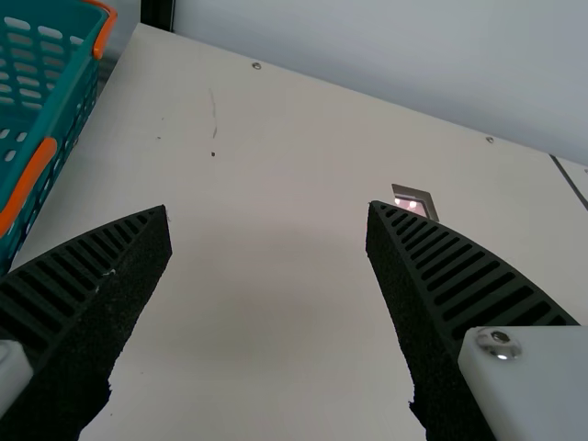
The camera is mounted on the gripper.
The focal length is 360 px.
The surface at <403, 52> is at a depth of 21.5 inches.
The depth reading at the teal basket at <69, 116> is 11.6 inches.
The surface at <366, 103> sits 21.3 inches from the camera.
